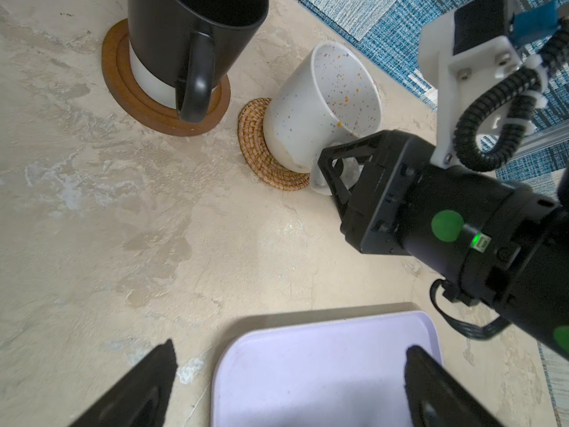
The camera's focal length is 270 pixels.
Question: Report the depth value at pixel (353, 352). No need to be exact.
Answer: About 0.29 m.

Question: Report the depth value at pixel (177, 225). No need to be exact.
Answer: About 0.22 m.

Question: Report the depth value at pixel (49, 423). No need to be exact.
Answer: About 0.16 m.

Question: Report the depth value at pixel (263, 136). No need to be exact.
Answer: About 0.29 m.

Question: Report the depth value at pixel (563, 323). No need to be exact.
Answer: About 0.10 m.

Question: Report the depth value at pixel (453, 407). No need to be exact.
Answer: About 0.07 m.

